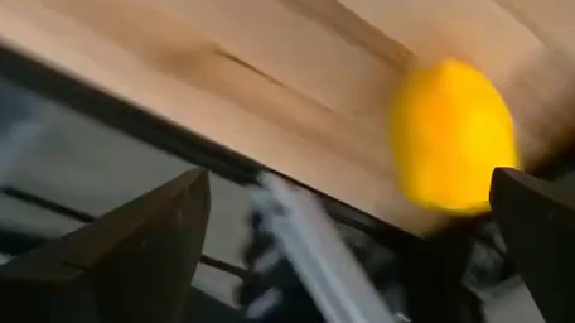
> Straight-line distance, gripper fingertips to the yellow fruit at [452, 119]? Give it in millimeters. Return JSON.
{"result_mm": 67}
